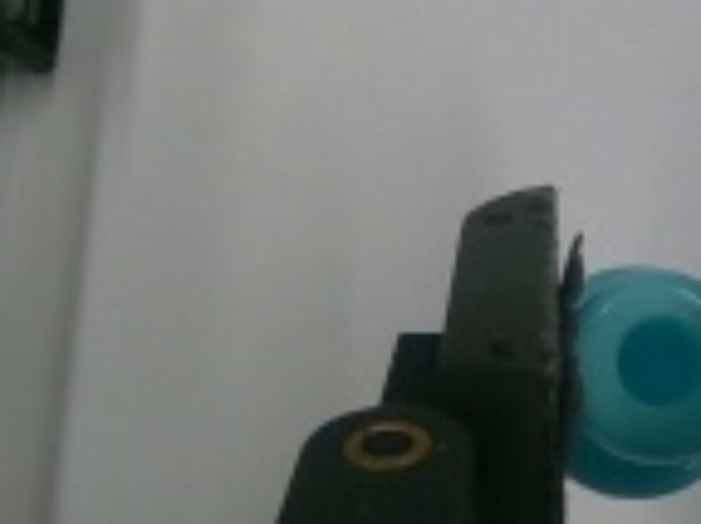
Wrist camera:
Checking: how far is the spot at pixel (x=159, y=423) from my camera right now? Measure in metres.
0.188m.
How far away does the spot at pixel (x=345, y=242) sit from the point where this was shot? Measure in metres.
0.189m.
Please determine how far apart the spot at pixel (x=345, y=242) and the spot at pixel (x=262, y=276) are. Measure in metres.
0.015m.
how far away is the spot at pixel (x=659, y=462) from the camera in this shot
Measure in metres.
0.082m.
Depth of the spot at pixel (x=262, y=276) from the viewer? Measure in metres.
0.190m.
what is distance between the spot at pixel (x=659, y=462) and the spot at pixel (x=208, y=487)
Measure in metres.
0.115m.
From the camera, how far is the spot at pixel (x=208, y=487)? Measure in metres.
0.185m.
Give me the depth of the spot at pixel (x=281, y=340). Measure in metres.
0.188m.
